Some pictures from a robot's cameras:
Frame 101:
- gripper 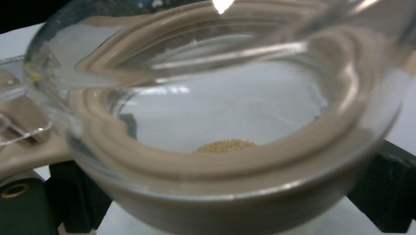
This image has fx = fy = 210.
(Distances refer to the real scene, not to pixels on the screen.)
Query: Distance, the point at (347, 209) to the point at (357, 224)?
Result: about 0.7 in
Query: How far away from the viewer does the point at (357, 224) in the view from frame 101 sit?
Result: about 4.0 in
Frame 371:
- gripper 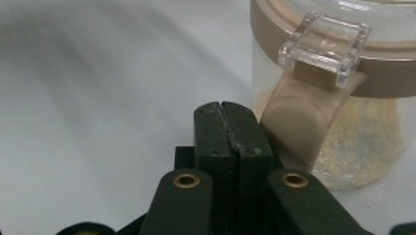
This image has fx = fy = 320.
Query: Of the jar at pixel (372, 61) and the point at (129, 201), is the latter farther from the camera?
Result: yes
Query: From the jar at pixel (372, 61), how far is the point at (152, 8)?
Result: about 8.0 in
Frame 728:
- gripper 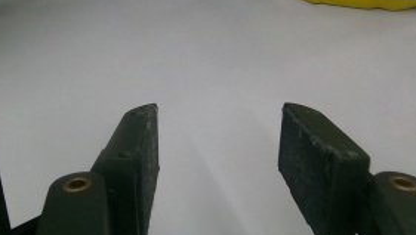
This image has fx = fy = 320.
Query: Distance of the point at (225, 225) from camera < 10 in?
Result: yes
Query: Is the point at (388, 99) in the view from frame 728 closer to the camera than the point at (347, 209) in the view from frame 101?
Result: no
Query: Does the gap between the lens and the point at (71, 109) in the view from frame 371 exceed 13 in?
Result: no
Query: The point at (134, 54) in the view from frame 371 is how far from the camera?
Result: about 9.3 in
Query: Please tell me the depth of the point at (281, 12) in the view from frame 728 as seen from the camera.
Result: about 9.7 in
